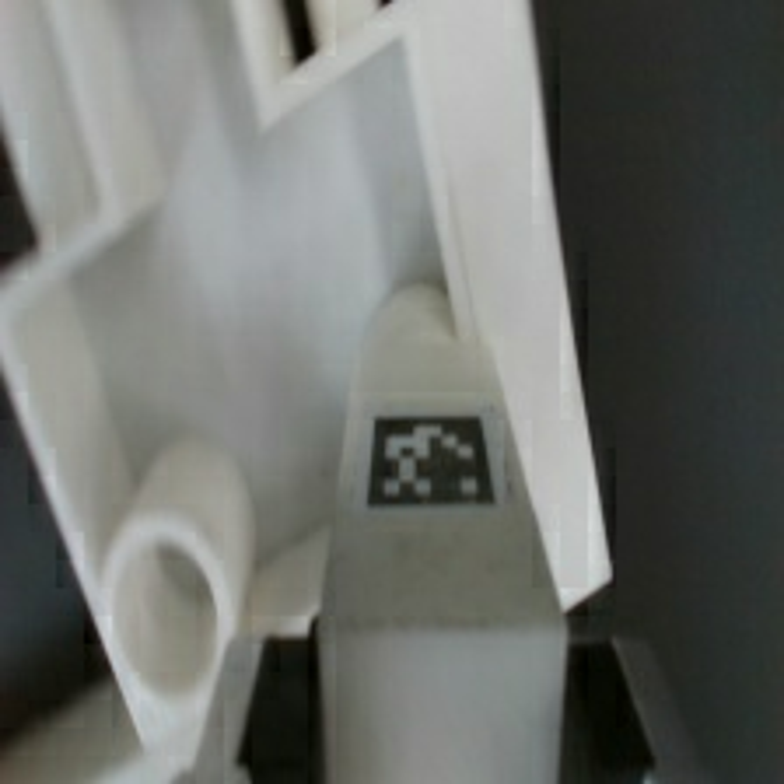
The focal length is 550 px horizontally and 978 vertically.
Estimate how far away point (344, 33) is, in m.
0.126
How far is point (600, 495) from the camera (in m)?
0.167
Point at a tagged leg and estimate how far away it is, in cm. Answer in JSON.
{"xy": [435, 421], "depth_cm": 9.2}
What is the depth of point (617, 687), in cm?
7.7
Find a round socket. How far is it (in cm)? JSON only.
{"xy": [166, 579], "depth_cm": 16.2}
